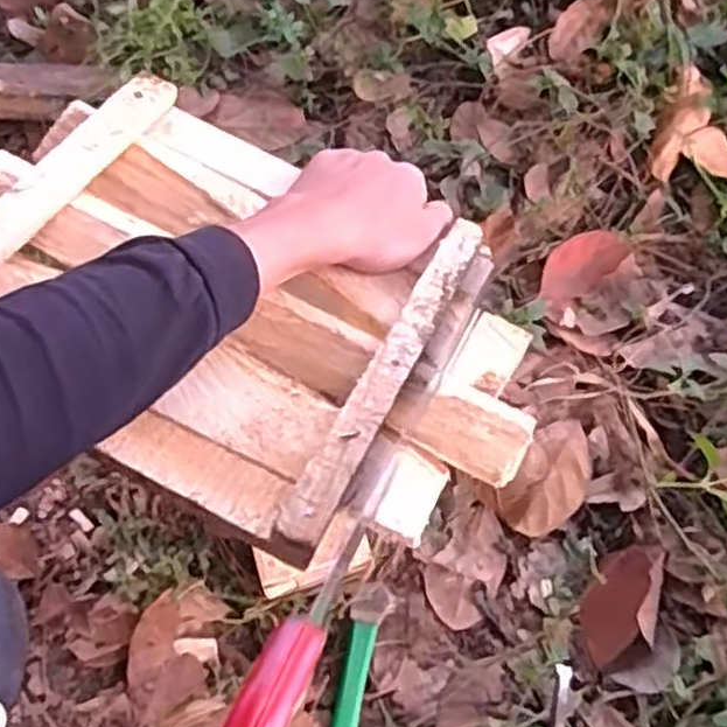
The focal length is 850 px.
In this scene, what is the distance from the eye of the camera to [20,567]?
73.8 centimetres

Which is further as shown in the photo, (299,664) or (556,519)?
(556,519)

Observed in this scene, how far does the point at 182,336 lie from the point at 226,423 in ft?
0.19

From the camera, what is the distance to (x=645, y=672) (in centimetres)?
69.9

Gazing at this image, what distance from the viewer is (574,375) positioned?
31.89 inches

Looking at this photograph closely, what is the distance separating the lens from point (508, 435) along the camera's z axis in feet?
1.59

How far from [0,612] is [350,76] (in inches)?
24.07

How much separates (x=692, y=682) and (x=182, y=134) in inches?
22.72

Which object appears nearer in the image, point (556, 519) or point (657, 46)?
point (556, 519)

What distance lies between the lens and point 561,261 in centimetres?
86.0

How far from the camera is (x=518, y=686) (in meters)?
0.70

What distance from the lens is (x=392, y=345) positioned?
0.49m

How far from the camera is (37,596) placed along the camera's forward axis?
72.2cm

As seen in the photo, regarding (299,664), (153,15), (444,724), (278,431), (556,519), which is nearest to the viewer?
(299,664)

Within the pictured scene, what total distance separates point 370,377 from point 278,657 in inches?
7.83

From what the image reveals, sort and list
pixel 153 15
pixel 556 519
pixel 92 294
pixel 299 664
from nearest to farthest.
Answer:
pixel 299 664
pixel 92 294
pixel 556 519
pixel 153 15

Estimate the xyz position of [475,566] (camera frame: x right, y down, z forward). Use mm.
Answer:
(95, 173, 743)

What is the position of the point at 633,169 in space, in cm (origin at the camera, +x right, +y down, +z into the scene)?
(28.1, -20.3, 89.5)

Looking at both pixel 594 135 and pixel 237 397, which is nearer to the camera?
pixel 237 397

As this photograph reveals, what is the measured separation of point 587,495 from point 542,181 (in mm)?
340

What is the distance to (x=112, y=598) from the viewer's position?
69.9 cm

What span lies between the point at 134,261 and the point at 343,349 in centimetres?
13.6

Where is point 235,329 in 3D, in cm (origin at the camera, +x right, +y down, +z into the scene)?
(-7.4, -2.0, 48.8)
